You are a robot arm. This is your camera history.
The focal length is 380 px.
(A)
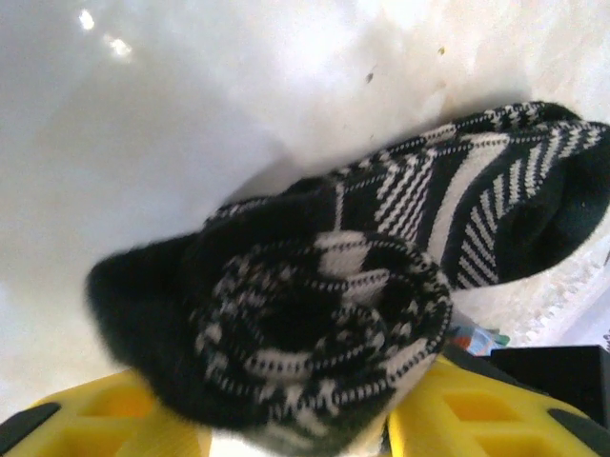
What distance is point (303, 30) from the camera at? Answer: 2.8 in
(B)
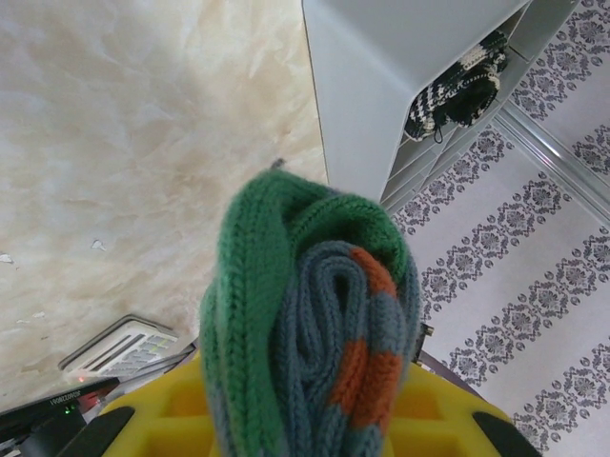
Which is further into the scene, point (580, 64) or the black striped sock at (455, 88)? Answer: point (580, 64)
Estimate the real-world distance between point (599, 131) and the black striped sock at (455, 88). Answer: 21.7 in
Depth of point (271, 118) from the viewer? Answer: 10.2 in
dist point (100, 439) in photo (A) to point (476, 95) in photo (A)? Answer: 4.9 in
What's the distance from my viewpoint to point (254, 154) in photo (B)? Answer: 11.1 in
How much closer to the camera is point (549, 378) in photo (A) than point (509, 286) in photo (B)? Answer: 20.8 in
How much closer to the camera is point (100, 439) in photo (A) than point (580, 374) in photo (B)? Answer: 21.7 in
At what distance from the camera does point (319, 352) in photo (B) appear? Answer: 2.4 in
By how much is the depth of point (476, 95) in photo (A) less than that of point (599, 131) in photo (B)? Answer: 17.6 in
